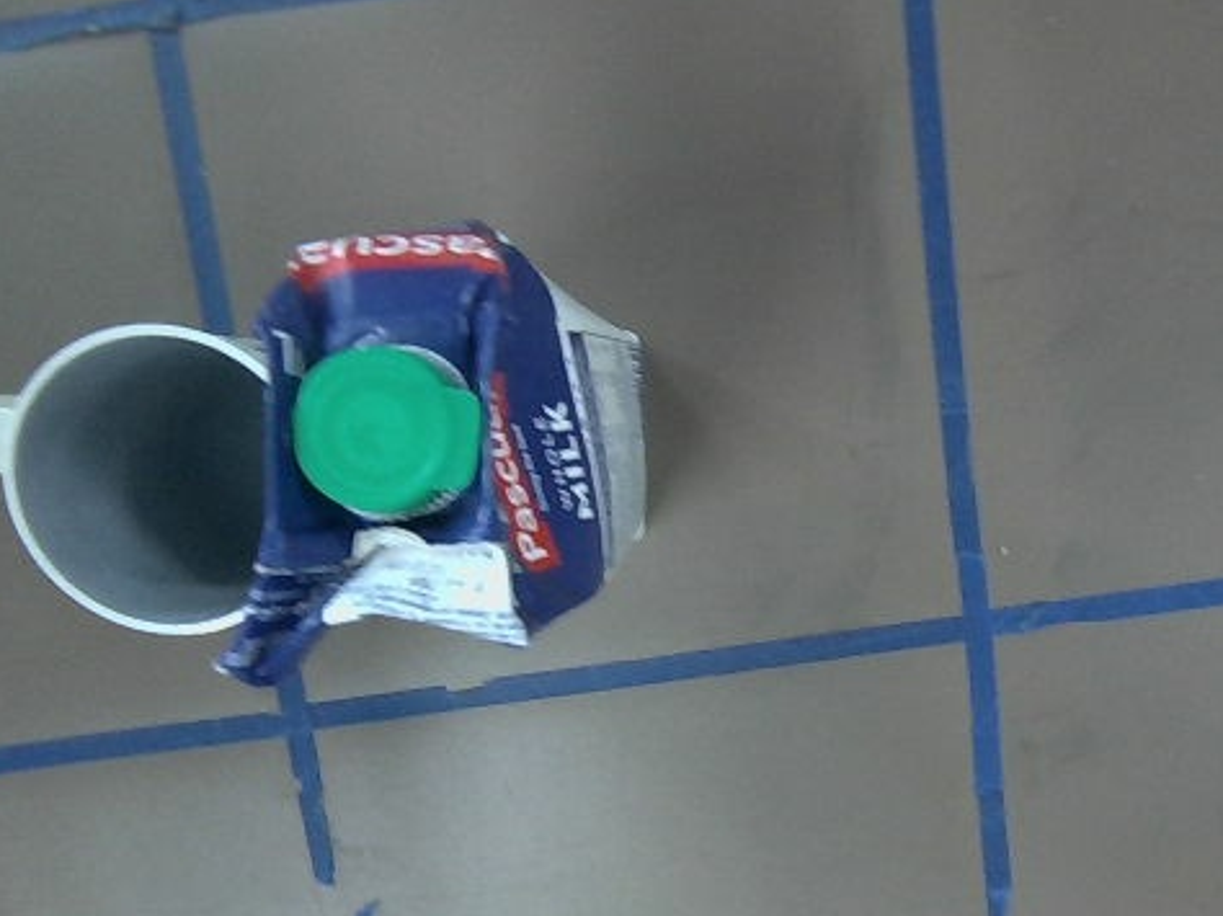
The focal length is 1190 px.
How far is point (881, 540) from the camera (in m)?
0.422
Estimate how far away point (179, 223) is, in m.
0.396
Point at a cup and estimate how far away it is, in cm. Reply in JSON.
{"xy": [127, 447], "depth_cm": 36.9}
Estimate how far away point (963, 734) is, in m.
0.437
